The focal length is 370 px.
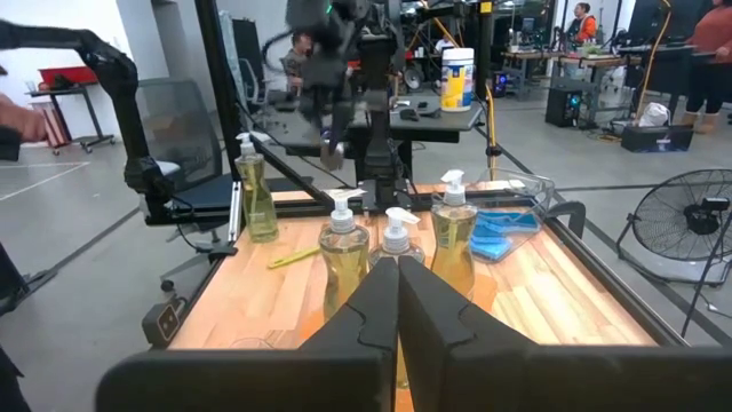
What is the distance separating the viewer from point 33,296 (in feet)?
6.999

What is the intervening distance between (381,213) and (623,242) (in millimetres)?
2087

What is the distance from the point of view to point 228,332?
0.595m

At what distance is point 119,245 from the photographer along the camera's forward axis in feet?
8.663

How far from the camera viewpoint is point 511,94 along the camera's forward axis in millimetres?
6463

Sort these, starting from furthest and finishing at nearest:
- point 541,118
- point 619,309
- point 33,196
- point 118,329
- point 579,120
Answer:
point 541,118
point 579,120
point 33,196
point 118,329
point 619,309

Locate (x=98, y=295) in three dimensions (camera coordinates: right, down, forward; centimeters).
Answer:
(-150.8, 49.9, 210.1)

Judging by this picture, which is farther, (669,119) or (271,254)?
(669,119)

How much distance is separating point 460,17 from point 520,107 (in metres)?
5.256

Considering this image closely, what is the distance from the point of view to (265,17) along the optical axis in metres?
5.824

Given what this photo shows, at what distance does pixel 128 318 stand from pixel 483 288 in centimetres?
196.9

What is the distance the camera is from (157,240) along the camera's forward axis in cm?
267.4

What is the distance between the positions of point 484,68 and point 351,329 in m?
1.614

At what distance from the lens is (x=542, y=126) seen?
4981 mm

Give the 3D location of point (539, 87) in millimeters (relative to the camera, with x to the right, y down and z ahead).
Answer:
(2948, -2017, 6140)

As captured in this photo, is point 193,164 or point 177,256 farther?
point 177,256

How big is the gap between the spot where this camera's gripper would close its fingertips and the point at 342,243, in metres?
0.332

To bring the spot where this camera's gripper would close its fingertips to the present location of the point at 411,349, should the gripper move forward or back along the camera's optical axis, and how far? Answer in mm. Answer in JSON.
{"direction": "back", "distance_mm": 22}

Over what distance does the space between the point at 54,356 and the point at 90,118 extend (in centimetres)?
464.1

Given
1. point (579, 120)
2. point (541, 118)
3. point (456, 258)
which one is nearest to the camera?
point (456, 258)

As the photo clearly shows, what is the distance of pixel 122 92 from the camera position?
85.6 centimetres

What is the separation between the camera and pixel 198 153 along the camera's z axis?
2.128m

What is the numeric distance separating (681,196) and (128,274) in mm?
3131

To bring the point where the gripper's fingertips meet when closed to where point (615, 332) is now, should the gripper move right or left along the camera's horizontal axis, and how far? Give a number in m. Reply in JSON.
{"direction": "right", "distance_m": 0.366}

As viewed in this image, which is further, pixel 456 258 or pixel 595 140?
pixel 595 140

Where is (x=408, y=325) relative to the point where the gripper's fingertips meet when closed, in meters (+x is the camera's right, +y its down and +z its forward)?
(0.000, 0.009, -0.022)

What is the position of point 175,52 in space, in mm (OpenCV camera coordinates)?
(-2869, -2403, 5647)
